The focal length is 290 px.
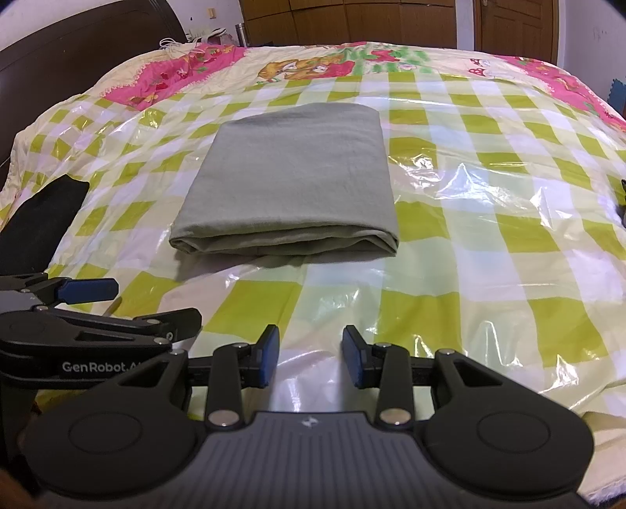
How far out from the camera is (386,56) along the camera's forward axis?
70.2cm

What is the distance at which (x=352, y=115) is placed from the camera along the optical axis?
325mm

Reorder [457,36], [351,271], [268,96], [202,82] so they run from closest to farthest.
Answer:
[351,271] → [268,96] → [202,82] → [457,36]

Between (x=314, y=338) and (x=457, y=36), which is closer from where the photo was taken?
(x=314, y=338)

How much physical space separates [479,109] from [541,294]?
0.368 m

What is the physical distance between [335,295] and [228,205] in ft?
0.394

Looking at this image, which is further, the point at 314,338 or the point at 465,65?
the point at 465,65

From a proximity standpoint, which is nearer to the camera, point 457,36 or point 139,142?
point 139,142

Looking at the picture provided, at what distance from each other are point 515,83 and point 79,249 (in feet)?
2.816

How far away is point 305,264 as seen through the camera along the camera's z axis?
0.227 meters

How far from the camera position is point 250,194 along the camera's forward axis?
0.249m

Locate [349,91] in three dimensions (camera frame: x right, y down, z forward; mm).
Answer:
(81, -333, 492)

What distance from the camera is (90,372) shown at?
0.084 metres

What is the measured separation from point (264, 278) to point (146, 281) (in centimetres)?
11.8

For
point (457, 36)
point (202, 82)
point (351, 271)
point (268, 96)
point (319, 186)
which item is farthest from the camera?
point (457, 36)

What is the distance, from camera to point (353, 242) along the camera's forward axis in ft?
0.721

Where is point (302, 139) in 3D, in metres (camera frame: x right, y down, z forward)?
(-0.006, -0.136, 0.302)

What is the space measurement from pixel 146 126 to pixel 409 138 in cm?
57.8

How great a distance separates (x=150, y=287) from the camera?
23.7 centimetres

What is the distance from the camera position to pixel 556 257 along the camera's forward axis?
0.599 ft

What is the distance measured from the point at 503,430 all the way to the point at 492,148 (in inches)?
14.58

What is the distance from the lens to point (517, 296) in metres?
0.169

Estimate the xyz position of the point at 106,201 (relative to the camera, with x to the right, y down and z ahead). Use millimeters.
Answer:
(-327, -102, 385)
